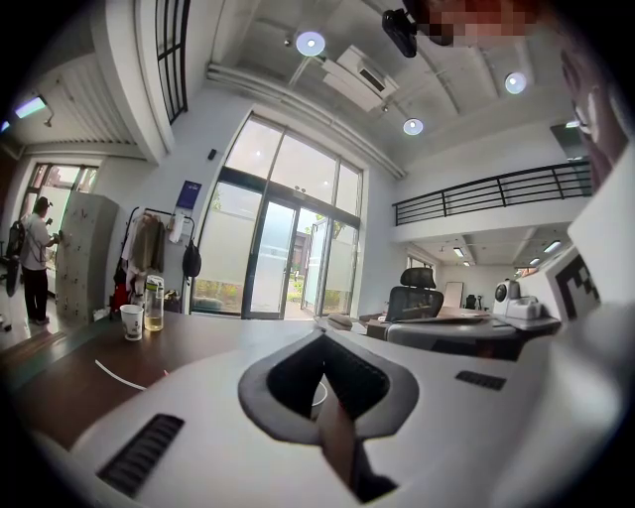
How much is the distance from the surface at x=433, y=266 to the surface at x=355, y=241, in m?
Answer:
Approximately 4.379 m
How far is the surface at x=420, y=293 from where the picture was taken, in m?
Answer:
Approximately 1.131 m
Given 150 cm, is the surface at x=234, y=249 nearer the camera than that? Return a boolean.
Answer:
False
